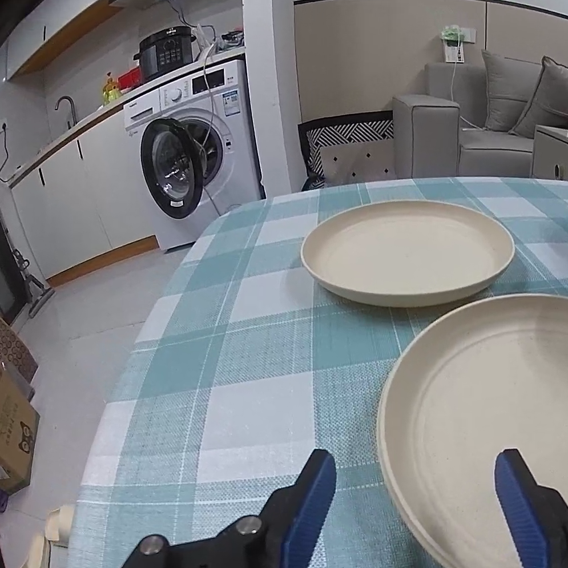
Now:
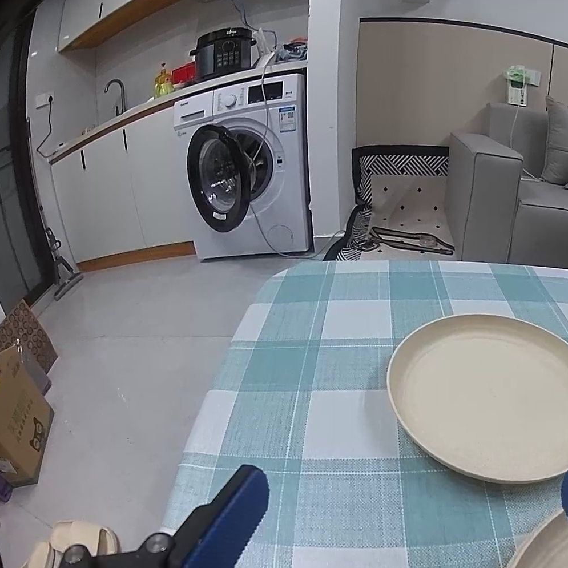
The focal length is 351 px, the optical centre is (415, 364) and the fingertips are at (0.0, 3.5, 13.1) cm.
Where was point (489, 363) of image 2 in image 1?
[402, 235]
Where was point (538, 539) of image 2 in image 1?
[435, 328]
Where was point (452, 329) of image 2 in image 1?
[367, 216]
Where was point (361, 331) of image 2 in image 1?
[290, 234]
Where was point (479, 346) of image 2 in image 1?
[394, 225]
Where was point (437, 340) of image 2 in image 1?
[354, 224]
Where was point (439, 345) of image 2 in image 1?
[355, 227]
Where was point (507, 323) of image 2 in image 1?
[418, 206]
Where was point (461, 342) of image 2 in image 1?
[377, 224]
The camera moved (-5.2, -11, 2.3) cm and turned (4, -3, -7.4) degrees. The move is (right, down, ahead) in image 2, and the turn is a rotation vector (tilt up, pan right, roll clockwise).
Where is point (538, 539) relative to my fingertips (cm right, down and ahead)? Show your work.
In image 1: (435, 328)
Lens distortion: too large to triangulate
Depth by eye ~ 19.2 cm
Right of the camera ~ 7.8 cm
Down from the camera ~ 11.0 cm
From the fingertips = (right, down, depth) - fingertips = (7.8, 11.0, 19.2) - (0.0, 3.5, 13.1) = (7.8, 7.5, 6.1) cm
Between the fingers? no
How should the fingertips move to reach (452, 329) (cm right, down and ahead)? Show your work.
In image 1: (367, 216)
Lens distortion: too large to triangulate
Depth by eye ~ 36.0 cm
Right of the camera = (x - centre x) * depth / focal length = (452 - 415) * 36.0 / 351 = 3.8 cm
Down from the camera = (y - centre y) * depth / focal length = (329 - 364) * 36.0 / 351 = -3.6 cm
From the fingertips = (right, down, depth) - fingertips = (3.8, -3.6, 36.0) - (0.0, 3.5, 13.1) = (3.8, -7.1, 22.9) cm
Between the fingers? no
